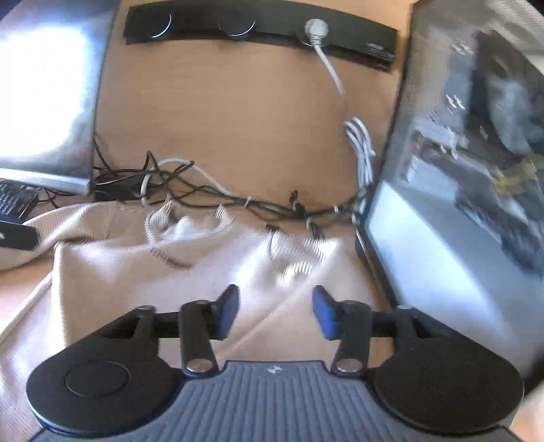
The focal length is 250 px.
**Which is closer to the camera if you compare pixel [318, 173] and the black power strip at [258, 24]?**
black power strip at [258, 24]

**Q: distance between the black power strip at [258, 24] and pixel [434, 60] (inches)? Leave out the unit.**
10

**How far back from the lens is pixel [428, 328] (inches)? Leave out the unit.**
3

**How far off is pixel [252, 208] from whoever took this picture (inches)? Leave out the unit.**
17

